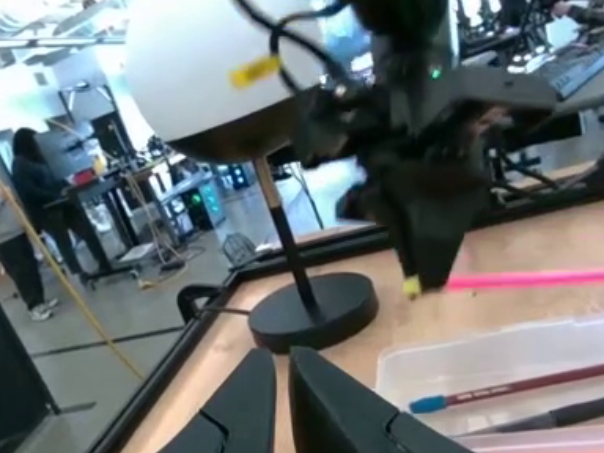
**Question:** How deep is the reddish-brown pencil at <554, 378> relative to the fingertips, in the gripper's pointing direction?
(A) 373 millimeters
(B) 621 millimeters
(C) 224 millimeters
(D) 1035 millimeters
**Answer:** (C)

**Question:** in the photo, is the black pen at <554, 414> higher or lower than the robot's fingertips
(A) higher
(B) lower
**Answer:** (B)

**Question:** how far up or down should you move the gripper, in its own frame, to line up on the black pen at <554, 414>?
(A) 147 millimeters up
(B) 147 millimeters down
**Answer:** (B)

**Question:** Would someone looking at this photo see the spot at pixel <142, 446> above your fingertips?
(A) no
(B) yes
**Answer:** (A)

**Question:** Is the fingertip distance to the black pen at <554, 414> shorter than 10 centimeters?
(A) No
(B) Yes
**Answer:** (A)

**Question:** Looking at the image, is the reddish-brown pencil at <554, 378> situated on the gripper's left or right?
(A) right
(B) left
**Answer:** (A)

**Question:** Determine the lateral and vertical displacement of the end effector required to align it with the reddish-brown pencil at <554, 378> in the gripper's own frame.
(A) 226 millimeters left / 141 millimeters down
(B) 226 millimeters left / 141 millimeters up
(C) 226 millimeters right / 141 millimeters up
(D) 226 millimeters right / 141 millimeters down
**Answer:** (D)

